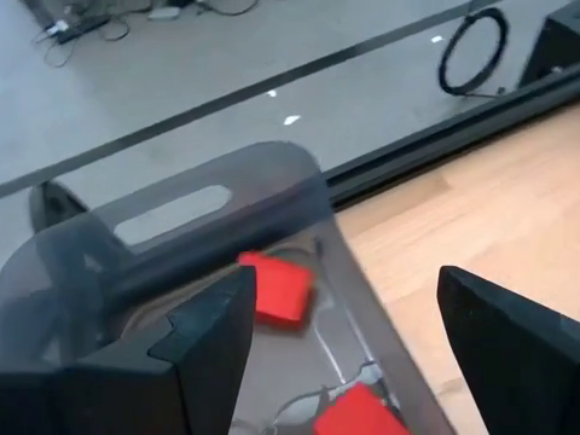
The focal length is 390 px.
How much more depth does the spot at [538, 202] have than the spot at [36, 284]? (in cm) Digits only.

5.7

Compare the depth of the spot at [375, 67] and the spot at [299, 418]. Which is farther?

spot at [375, 67]

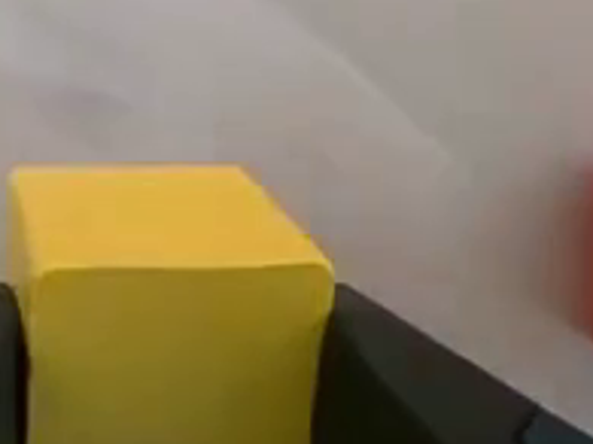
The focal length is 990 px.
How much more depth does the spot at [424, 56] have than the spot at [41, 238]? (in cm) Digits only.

9.2

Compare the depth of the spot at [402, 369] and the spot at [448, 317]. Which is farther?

spot at [448, 317]

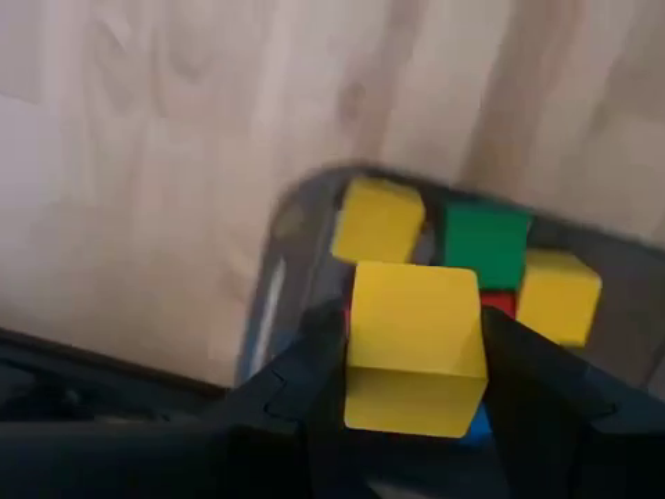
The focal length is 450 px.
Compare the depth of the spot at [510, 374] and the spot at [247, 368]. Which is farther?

spot at [247, 368]

